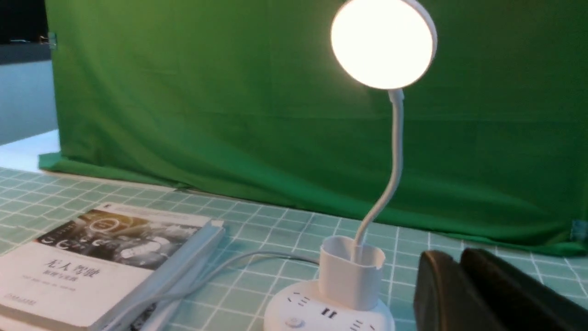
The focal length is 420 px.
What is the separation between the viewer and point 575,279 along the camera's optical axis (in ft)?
1.859

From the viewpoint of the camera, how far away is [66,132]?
868mm

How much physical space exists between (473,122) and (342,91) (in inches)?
7.86

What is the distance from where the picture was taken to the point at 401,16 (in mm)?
313

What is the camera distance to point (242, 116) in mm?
729

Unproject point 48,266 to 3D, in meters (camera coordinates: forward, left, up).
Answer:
(0.476, 0.279, -0.110)

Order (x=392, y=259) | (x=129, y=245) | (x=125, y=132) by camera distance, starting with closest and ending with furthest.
(x=129, y=245) → (x=392, y=259) → (x=125, y=132)

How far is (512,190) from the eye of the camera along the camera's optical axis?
2.051 feet

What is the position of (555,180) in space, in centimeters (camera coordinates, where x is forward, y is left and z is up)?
(60.4, -37.8, -1.6)

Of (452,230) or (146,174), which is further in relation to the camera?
(146,174)

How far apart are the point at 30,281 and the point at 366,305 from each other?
361 millimetres

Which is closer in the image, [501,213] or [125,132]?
[501,213]

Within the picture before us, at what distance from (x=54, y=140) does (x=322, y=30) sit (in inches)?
29.44

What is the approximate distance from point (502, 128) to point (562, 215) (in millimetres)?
160

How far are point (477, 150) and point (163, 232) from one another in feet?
1.529

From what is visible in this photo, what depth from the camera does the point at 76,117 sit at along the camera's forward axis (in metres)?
0.846

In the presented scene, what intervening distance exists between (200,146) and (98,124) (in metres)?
0.227

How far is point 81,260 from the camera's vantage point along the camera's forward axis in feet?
1.610

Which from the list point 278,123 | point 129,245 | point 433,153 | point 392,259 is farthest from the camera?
point 278,123

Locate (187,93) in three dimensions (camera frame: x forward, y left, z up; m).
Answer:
(0.750, 0.192, 0.137)

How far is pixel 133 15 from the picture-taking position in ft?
2.411

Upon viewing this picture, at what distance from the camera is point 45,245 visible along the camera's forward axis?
0.520 meters

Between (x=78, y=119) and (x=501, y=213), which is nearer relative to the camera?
(x=501, y=213)
